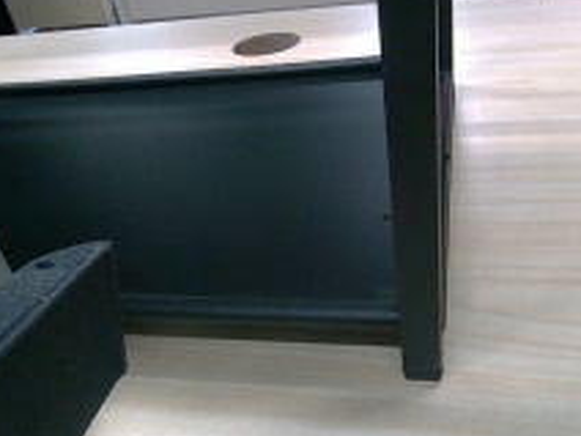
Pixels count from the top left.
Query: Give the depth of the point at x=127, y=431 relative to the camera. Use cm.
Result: 10.9cm
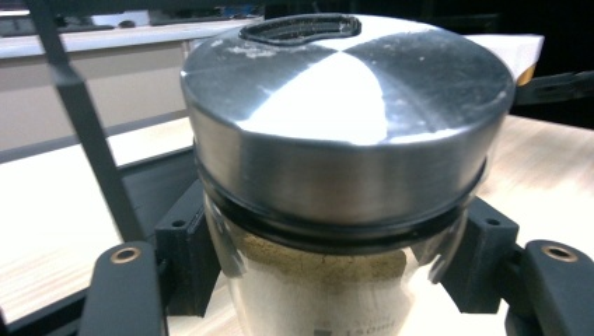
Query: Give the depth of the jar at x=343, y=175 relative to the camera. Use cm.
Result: 4.9cm
